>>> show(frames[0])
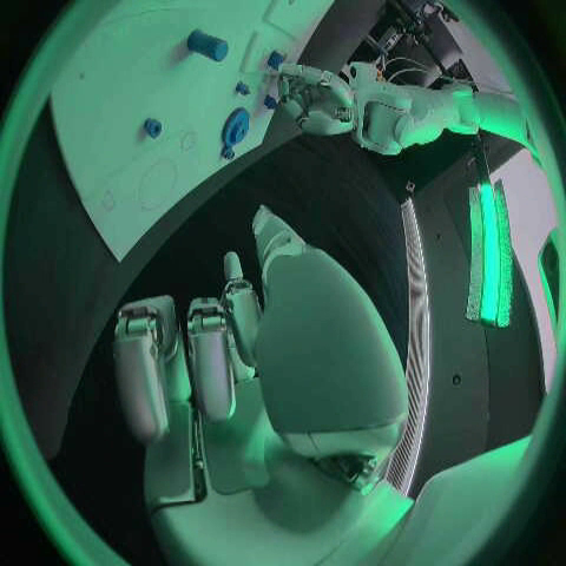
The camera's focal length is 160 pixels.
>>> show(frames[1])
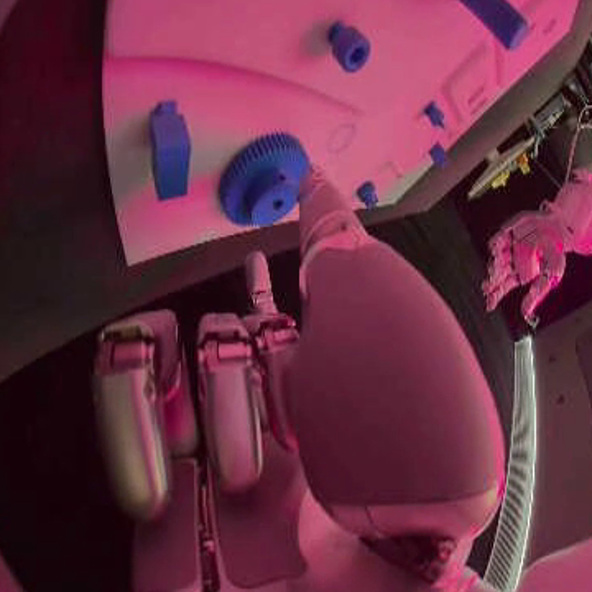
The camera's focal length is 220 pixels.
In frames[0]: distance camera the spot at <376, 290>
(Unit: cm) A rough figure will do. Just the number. 106
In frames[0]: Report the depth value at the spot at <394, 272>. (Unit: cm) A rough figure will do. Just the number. 130
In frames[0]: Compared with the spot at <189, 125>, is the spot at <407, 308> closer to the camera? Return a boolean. false
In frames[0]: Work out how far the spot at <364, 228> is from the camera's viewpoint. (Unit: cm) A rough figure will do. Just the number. 119
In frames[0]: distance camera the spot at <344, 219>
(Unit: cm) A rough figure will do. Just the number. 106
